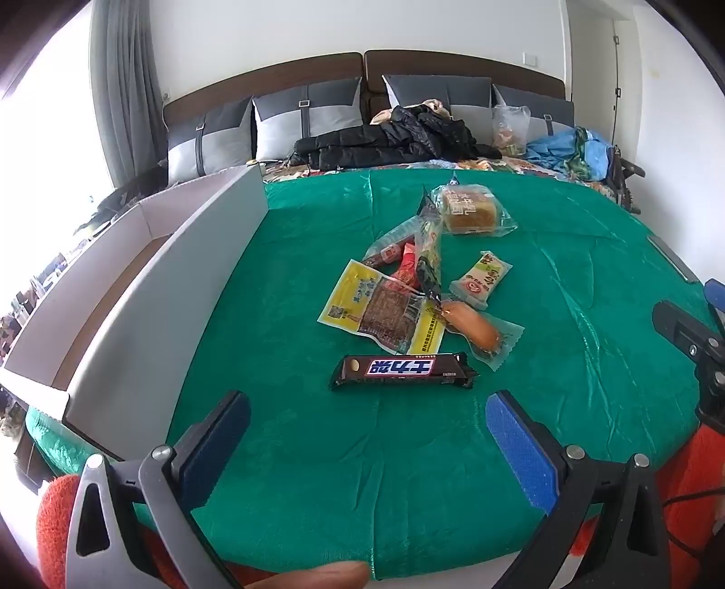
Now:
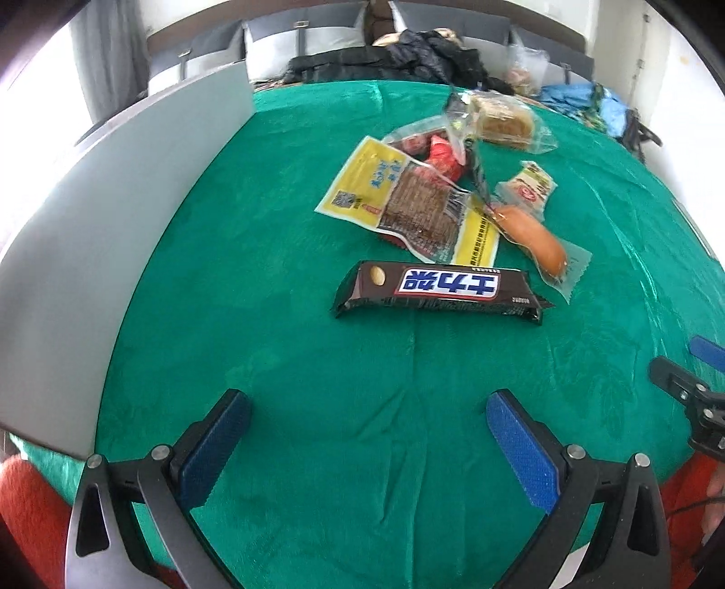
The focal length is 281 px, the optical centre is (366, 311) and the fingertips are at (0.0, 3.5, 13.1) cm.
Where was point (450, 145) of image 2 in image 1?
[415, 255]
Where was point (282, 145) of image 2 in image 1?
[292, 252]
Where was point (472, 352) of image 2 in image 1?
[417, 409]
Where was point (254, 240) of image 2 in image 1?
[276, 337]
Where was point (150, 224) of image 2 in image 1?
[198, 317]
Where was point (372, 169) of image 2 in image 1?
[354, 288]
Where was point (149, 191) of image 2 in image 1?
[195, 292]
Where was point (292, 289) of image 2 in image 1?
[304, 373]
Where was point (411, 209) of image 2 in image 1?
[380, 316]
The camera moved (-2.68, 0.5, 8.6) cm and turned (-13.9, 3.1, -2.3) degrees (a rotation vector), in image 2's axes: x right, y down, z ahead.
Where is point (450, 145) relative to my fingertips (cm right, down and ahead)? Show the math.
In image 1: (415, 255)
Lens distortion: too large to triangulate
Estimated depth ≈ 19.7 cm
Right of the camera ≈ 7.0 cm
Down from the camera ≈ -13.9 cm
Offset = (right, down, depth) - fingertips = (7.0, -13.9, 19.7) - (0.0, 3.5, 13.1) = (7.0, -17.4, 6.6) cm
Would closing now pinch that exact spot? no
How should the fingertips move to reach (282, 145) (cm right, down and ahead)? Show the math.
In image 1: (292, 252)
Lens distortion: too large to triangulate
Estimated depth ≈ 25.9 cm
Right of the camera ≈ -9.2 cm
Down from the camera ≈ -18.2 cm
Offset = (right, down, depth) - fingertips = (-9.2, -18.2, 25.9) - (0.0, 3.5, 13.1) = (-9.2, -21.7, 12.8) cm
Would closing now pinch that exact spot? no
